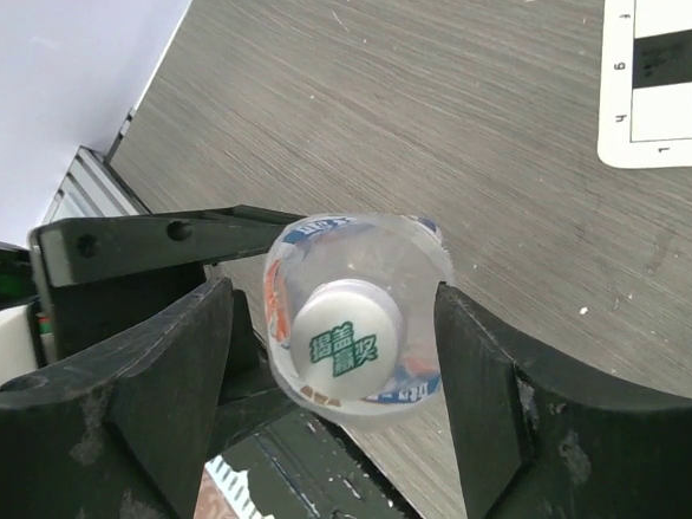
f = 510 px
**How far are you from the white bottle cap at (346, 338)? Measure from the fingertips. In cm, please. Leave out the unit.**
2.1

